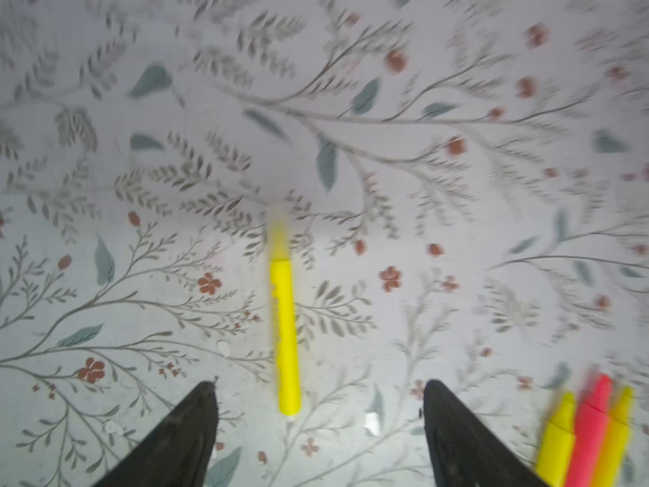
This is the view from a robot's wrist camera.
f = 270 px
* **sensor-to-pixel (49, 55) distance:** 17.6 centimeters
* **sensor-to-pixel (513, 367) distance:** 20.9 centimeters
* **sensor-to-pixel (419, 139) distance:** 20.2 centimeters
